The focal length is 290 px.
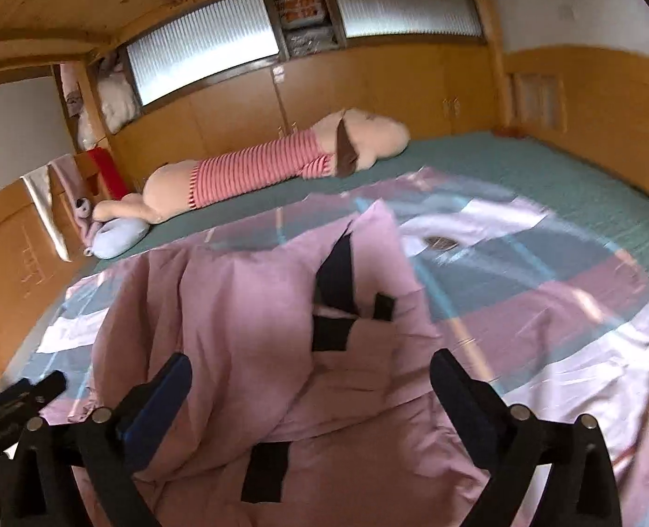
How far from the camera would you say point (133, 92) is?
3.400ft

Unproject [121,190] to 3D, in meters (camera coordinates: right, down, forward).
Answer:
(-1.008, -0.375, 1.143)

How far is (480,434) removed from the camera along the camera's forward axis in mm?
67

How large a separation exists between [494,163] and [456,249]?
2.052 feet

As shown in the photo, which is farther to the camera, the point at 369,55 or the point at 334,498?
the point at 369,55

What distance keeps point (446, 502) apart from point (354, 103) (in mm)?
1424

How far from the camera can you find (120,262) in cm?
81.9

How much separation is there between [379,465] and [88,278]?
3.536ft

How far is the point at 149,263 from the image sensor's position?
0.317 m

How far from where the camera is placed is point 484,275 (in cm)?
42.0

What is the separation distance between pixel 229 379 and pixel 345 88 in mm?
1330

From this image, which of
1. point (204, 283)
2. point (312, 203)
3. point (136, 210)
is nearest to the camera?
point (204, 283)

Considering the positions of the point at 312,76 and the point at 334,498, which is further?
the point at 312,76

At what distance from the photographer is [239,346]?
0.849 feet

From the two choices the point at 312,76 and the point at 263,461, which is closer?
the point at 263,461

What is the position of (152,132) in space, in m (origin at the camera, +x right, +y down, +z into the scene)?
(-0.840, -0.662, 1.130)

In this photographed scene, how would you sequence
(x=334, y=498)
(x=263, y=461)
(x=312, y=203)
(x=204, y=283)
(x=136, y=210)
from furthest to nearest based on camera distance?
(x=136, y=210), (x=312, y=203), (x=204, y=283), (x=263, y=461), (x=334, y=498)

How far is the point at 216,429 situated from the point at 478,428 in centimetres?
23.6

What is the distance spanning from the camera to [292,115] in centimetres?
120.5

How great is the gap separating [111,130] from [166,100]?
0.333m

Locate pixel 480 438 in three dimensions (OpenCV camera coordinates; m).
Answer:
(0.049, 0.053, 0.066)

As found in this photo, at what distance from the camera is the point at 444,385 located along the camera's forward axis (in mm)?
97

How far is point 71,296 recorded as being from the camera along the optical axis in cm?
70.3
